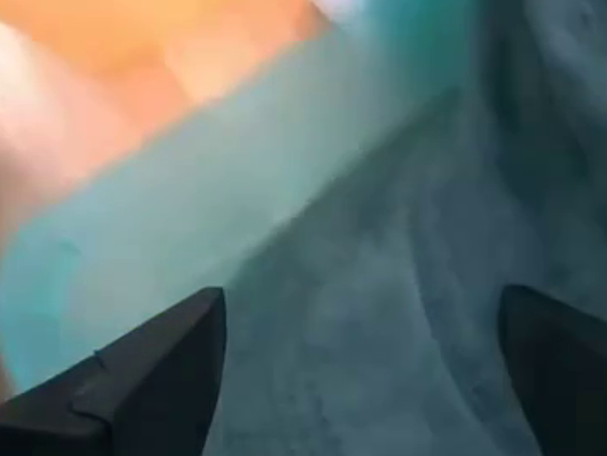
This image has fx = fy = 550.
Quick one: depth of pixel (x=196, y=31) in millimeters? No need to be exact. 224
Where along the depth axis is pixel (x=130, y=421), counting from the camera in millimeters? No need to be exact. 64
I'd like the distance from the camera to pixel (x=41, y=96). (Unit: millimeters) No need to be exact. 231
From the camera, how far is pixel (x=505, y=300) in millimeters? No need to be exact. 103
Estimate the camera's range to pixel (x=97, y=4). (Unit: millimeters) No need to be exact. 195
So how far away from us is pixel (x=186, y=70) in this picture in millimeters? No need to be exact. 219
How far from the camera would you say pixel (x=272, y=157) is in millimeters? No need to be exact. 195
